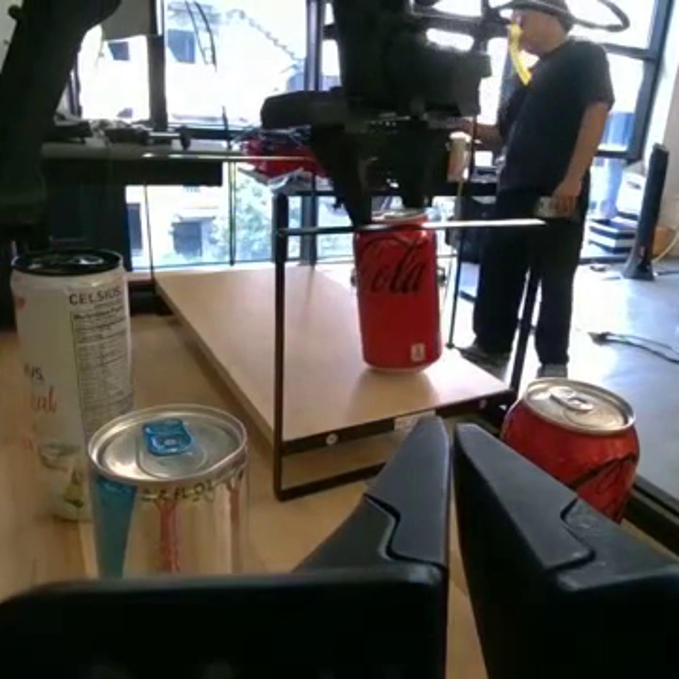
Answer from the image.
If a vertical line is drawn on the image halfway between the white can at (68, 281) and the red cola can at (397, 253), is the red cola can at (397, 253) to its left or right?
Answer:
right
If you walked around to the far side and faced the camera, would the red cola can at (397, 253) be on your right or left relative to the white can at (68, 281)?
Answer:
left
